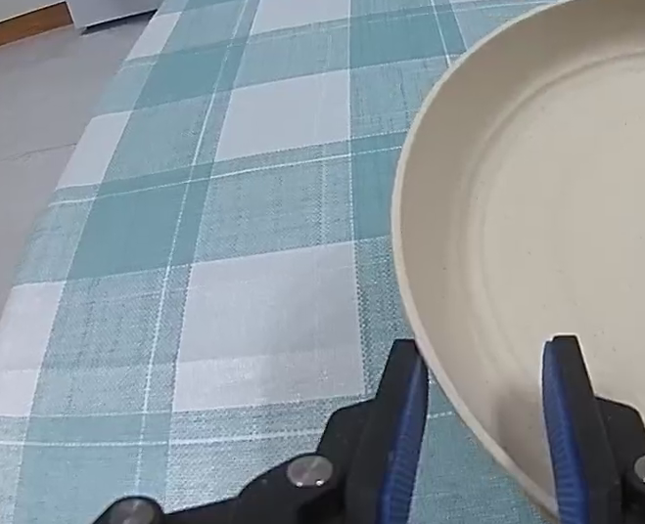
Range to the spot at (383, 29)? Use a full sentence. Judging by eye, the spot at (383, 29) is 39.1 cm from the camera.
Tell which is farther away: the spot at (131, 458) or the spot at (460, 245). Use a full sentence. Of the spot at (131, 458) and the spot at (460, 245), the more distant from the viewpoint is the spot at (131, 458).
What's the as-the-crow-flies distance from the spot at (383, 29) to the spot at (236, 195)? Use a full sentence. From the spot at (383, 29) to the spot at (236, 195) it is 17.4 cm.
Nearer to camera: the spot at (37, 460), or the spot at (277, 158)? Use a full sentence. Of the two, the spot at (37, 460) and the spot at (277, 158), the one nearest the camera is the spot at (37, 460).
